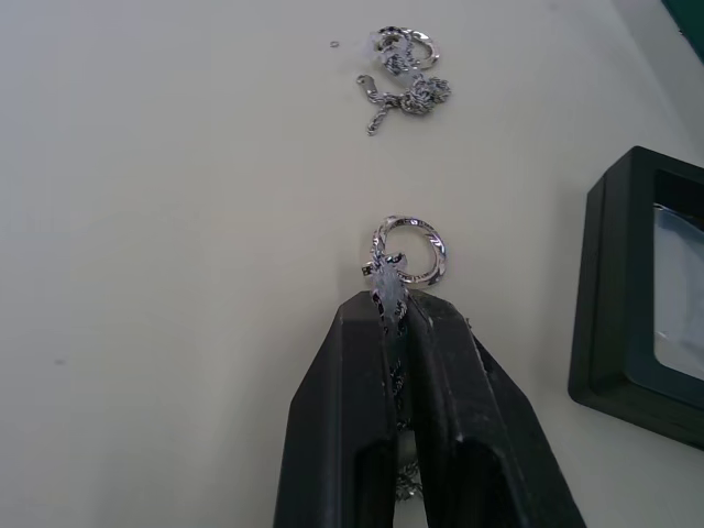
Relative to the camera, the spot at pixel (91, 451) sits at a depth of 0.08 metres.
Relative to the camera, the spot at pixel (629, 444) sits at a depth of 0.10 metres.
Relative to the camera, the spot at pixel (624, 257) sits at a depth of 0.10 metres.
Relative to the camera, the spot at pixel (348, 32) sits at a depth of 0.16 metres.
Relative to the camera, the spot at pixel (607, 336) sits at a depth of 0.10 metres.
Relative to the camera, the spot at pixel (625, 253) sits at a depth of 0.10 metres.
